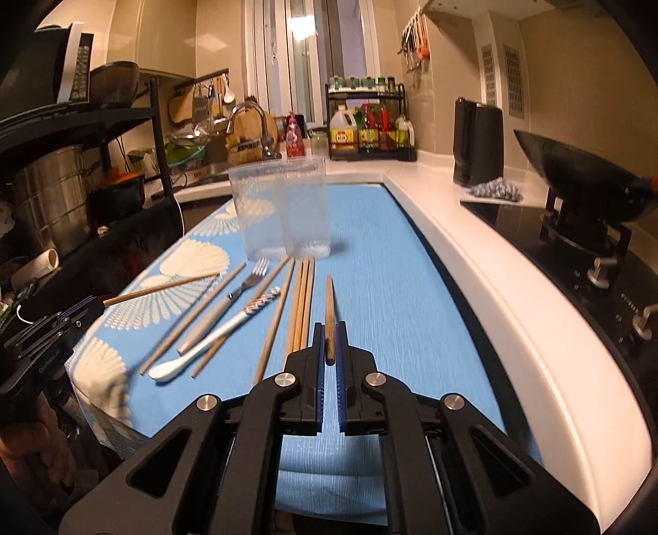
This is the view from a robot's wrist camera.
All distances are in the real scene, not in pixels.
Input: what is distance between the point at (243, 376) and the point at (203, 87)
Use a full sentence.
Output: As the crow flies, the point at (243, 376) to the point at (203, 87) is 1609 millimetres.
Input: Tell me the distance from the viewpoint to the point at (243, 376). Use a full sentence.
Output: The camera's distance to the point at (243, 376) comes out to 207 millimetres.
Input: How far does the camera sit from the point at (117, 348)? Use a full sentence.
Output: The distance from the camera to the point at (117, 348) is 226 millimetres.
Input: Tell me how far into the scene the point at (203, 87) sits, measured from the camera. Use a full sentence.
Output: The range from the camera to the point at (203, 87) is 1072 millimetres.
Input: Out of the point at (371, 69) and the point at (393, 199), which is closer in? Use a full sentence.
Output: Of the point at (371, 69) and the point at (393, 199), the shallower in depth is the point at (393, 199).
